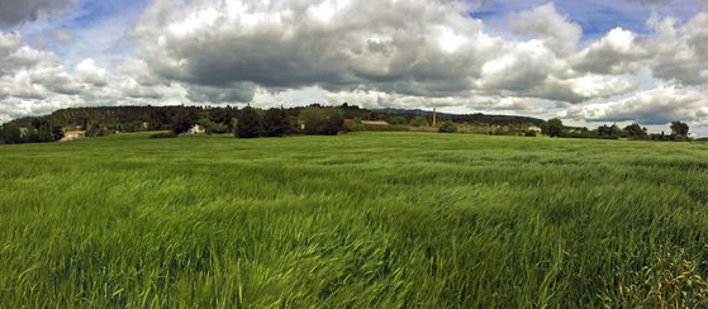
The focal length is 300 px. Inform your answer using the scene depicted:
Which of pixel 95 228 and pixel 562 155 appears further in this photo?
pixel 562 155

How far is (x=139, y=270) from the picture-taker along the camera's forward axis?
5.37ft

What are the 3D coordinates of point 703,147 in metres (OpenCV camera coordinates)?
(30.77, -0.61, 26.39)

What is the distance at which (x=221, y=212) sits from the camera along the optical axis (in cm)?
259

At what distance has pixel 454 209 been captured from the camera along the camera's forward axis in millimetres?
2719

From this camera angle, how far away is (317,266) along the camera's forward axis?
63.5 inches

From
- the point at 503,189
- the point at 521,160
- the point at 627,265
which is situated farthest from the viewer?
the point at 521,160

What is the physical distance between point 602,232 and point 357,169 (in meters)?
4.49

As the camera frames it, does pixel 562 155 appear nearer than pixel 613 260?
No

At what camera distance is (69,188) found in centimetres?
377

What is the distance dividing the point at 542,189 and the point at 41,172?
7775 mm

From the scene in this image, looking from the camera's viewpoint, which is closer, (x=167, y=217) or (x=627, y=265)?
(x=627, y=265)

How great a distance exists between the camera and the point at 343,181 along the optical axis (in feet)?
14.4

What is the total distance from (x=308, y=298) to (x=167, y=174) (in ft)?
15.0

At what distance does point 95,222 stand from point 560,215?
389cm

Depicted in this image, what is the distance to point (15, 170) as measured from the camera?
5365 millimetres

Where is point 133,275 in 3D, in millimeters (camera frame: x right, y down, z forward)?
(-1170, 642, 1615)

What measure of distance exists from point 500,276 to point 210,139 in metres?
72.4

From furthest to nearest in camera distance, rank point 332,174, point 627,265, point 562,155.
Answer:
point 562,155
point 332,174
point 627,265

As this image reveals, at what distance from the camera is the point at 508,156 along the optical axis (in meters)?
11.3

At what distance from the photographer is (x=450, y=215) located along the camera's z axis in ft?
8.26

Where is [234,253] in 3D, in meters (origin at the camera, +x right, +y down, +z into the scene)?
(-0.70, 0.58, 1.78)

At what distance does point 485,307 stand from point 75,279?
6.59 feet
